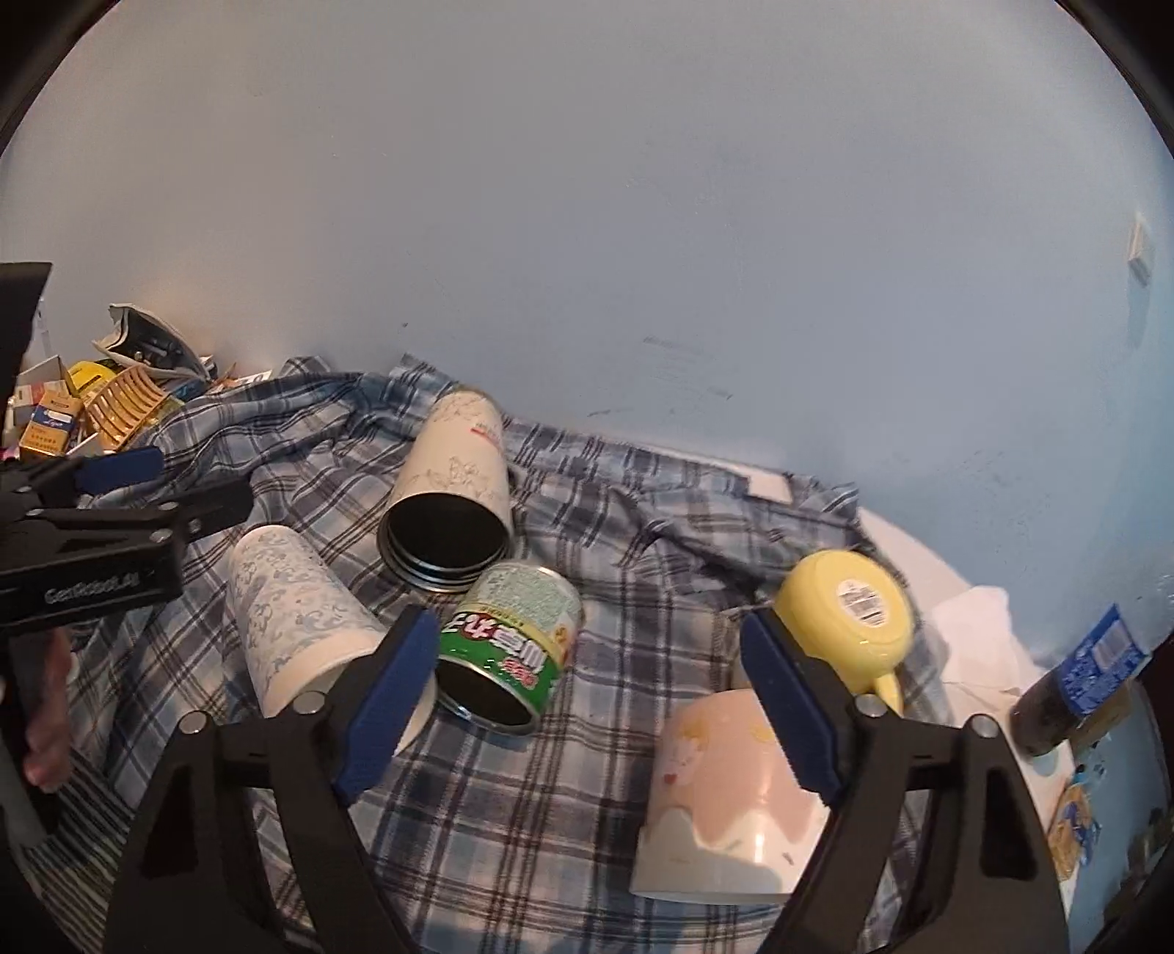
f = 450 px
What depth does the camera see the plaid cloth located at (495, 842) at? The plaid cloth located at (495, 842) sits about 16.2 centimeters away.
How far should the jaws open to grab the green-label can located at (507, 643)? Looks like 5.7 centimeters.
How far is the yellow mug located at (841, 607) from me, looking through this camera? Approximately 19.5 centimeters.
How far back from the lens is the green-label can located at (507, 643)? The depth is 18.9 centimeters.
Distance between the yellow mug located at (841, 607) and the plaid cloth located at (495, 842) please Straight line: 20.5 centimeters.
